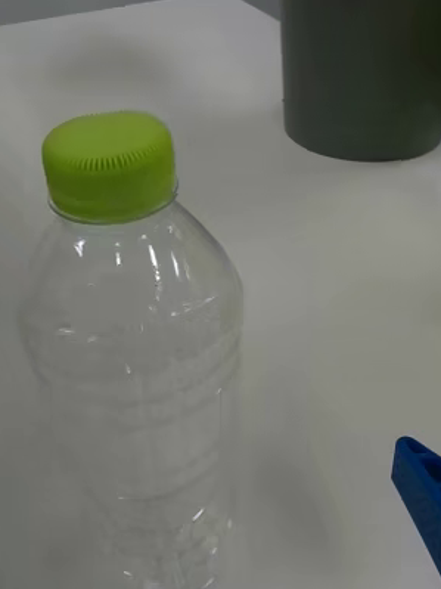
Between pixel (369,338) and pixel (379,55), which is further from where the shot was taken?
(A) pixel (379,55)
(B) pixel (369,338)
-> (A) pixel (379,55)
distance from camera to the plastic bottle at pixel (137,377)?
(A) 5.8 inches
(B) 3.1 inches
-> (A) 5.8 inches
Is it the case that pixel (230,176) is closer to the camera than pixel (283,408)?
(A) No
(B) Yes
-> (A) No
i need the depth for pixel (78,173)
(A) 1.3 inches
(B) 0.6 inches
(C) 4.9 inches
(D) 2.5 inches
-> (C) 4.9 inches
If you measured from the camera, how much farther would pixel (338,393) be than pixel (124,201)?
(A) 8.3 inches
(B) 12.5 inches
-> (A) 8.3 inches
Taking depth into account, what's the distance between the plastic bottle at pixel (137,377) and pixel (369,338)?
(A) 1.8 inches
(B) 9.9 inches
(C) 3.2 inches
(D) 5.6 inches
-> (B) 9.9 inches
